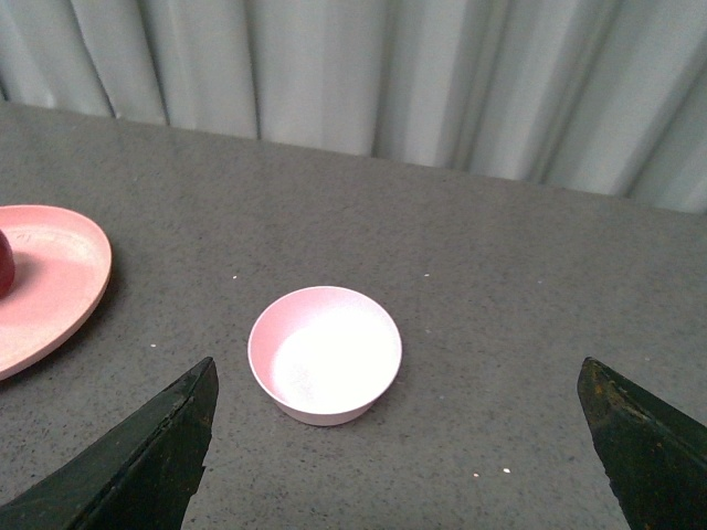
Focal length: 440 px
Q1. Going by the photo, to move the apple to where the pale pink bowl at (x=325, y=348) is, would you go right or left?
A1. right

Q2. If the gripper moves 0.1 metres forward, will its fingertips overshoot the pale pink bowl at (x=325, y=348)?
A2. no

Q3. Going by the picture alone, is the pale pink bowl at (x=325, y=348) up or down from the apple? One word.
A3. down

